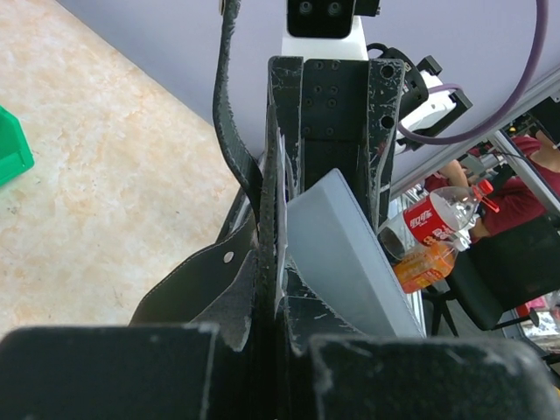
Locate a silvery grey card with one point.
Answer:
[339,254]

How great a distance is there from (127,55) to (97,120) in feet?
0.963

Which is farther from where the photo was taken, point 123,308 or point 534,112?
point 534,112

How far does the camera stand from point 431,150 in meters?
0.873

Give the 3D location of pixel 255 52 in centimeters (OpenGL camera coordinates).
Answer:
(-5.4, 33.8, -80.6)

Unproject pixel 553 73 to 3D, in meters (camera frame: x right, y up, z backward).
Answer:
(0.523, 0.262, -0.730)

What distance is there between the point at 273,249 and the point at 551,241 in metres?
3.016

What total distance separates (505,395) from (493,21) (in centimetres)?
84.1

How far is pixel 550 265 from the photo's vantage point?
247.8 cm

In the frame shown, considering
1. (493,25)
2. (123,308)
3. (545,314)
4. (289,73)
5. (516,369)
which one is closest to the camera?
(516,369)

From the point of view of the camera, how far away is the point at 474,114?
801 millimetres

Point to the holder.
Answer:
(199, 280)

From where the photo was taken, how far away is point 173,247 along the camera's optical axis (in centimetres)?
61.1

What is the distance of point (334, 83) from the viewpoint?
23.4cm

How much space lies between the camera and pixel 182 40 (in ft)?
2.682

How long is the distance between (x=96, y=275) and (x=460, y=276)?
2399 mm

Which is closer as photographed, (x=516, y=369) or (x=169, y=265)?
(x=516, y=369)

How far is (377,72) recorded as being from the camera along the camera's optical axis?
8.85 inches

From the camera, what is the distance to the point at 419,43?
737 millimetres
